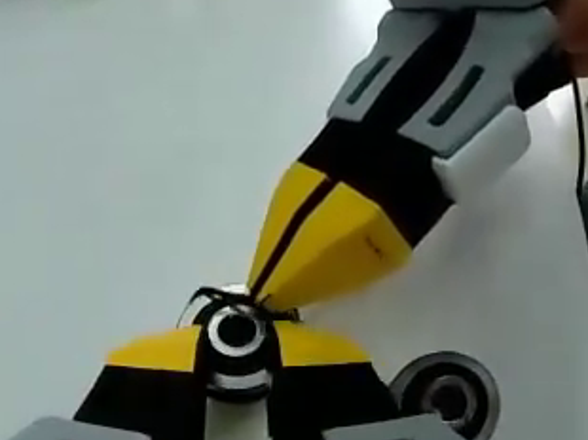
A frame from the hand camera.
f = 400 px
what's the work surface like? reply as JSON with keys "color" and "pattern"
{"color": "white or pale grey", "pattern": "plain"}
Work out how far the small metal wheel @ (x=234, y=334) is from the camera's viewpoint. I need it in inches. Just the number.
5
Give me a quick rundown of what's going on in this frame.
Two grippers with yellow-tipped fingers are working together on a small round metal part with something thin and black around it. Another round part, dark with a metallic look, sits at the lower right on a plain pale surface.
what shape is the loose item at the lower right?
round, like a disc or wheel
